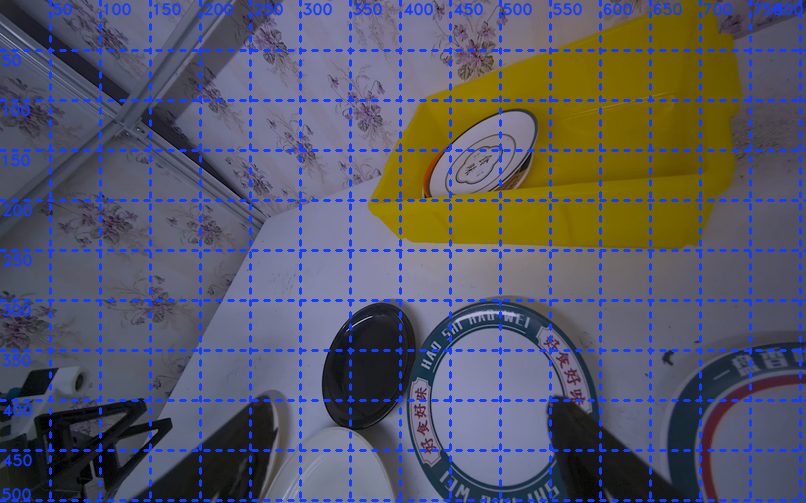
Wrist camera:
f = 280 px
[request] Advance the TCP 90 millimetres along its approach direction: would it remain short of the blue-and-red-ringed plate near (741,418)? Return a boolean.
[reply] false
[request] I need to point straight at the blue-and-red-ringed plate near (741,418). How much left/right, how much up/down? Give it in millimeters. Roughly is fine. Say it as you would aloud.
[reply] two hundred thirty-one millimetres right, then ninety-six millimetres down
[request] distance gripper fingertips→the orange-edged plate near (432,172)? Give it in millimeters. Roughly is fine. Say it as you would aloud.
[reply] four hundred thirty millimetres
